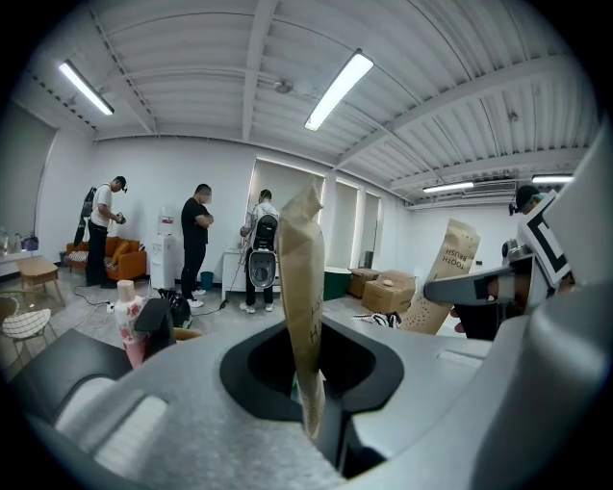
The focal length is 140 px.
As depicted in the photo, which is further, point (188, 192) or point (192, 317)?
point (188, 192)

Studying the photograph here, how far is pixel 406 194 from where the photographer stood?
3899mm

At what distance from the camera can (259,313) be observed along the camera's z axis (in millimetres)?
1848

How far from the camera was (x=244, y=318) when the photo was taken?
1.66 m

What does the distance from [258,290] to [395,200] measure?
4.50 m

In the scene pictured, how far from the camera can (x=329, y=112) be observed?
132.9cm

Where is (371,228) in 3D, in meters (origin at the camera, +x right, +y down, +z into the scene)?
(1.863, -0.465, 3.921)

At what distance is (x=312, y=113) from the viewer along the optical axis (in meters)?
1.40

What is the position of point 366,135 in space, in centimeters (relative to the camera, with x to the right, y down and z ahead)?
(102.1, -187.5, 202.8)

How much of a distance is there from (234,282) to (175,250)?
1.24 m

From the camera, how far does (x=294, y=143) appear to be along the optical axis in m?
2.54

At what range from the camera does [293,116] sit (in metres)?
1.81

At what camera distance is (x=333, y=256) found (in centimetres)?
345.7

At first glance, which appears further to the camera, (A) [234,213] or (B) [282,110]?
(A) [234,213]

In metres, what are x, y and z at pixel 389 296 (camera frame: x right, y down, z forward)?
(1.301, 0.806, 2.045)

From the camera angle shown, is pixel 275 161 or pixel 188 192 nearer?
pixel 188 192

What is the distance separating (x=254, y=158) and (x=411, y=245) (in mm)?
5190

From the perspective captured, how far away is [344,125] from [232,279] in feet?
9.91

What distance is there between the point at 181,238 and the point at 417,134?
14.203ft

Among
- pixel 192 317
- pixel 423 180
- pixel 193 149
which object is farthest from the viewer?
pixel 423 180

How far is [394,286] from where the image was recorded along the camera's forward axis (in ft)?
7.41

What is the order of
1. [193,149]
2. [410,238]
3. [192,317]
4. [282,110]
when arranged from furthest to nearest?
[410,238], [193,149], [282,110], [192,317]

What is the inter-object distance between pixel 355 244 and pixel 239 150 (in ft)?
11.13
